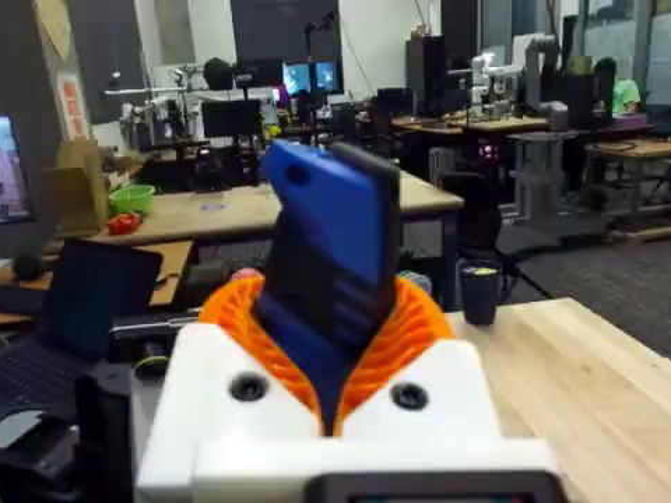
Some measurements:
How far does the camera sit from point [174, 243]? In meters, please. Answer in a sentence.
The distance between the lens and point [174, 243] is 2.1 metres.
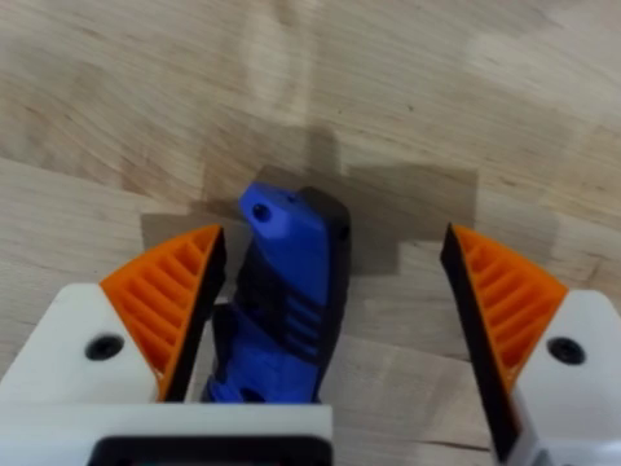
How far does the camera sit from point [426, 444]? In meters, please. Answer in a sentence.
The distance between the lens and point [426, 444] is 0.3 metres.
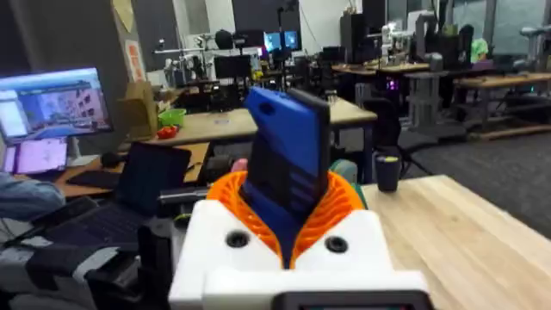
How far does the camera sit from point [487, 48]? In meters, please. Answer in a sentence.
The distance between the lens and point [487, 48] is 3.2 metres.
